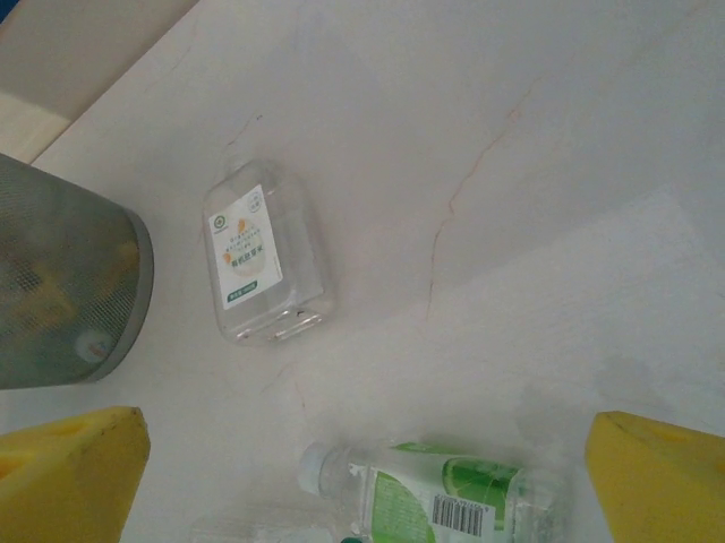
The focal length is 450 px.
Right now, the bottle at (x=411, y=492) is 0.17 m from the gripper tips.
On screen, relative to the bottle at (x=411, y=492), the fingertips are higher.
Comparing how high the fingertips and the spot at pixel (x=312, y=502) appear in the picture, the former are higher.
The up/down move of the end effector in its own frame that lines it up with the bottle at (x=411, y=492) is 0.14 m down.
